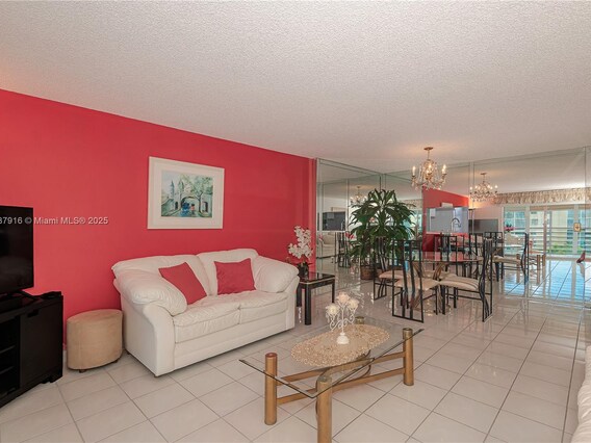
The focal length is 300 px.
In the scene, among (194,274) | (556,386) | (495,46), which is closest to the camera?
(495,46)

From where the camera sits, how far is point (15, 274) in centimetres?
247

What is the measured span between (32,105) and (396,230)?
5.34 meters

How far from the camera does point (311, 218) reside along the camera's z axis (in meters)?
5.62

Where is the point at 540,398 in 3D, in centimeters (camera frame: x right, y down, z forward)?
(180, 130, 214)

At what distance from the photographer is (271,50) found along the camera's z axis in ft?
6.83

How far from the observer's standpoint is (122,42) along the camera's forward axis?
6.66ft

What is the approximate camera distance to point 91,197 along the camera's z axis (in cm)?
324

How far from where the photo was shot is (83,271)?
3.19 meters

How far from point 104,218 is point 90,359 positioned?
4.61 feet

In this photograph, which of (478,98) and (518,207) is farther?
(518,207)

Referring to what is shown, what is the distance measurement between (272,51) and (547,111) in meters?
2.96

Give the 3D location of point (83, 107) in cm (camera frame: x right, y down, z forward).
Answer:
(-217, -117, 320)

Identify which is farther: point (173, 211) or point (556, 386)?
point (173, 211)

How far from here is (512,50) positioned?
1990 mm

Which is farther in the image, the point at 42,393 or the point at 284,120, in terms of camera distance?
the point at 284,120

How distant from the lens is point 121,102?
3.06 m

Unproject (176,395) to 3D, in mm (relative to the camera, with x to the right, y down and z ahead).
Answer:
(-897, 1318, 2330)

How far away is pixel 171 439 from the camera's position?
72.9 inches

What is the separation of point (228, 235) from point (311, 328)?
1.75 metres

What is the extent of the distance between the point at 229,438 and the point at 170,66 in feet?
8.51

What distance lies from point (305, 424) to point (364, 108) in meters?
2.81

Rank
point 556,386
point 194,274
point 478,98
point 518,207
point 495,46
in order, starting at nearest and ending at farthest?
point 495,46
point 556,386
point 478,98
point 194,274
point 518,207
